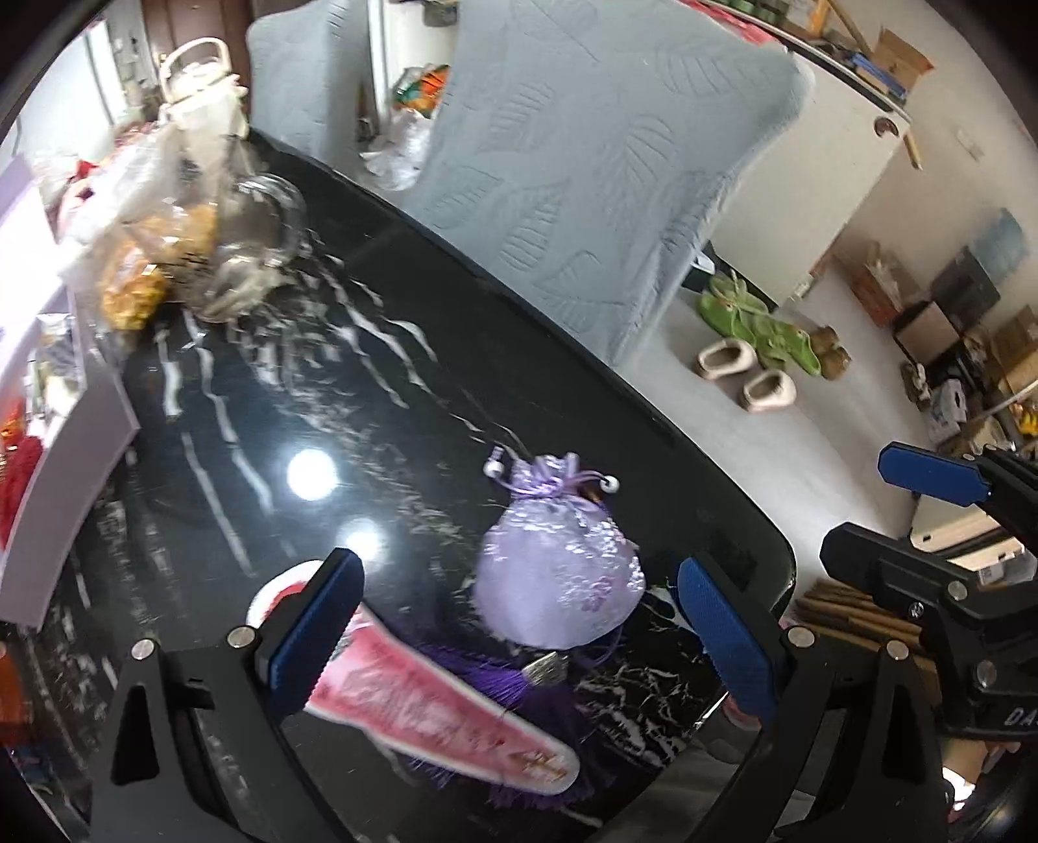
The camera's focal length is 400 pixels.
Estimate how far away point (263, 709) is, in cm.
4.5
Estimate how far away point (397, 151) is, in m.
1.379
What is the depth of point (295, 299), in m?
0.223
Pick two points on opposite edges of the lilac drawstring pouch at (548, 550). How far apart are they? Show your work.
Actual span ~ 6.1 cm
Edge pixels: (482, 543), (639, 560)
Span in pixels = sqrt((639 - 482)**2 + (560 - 543)**2) = 158 px
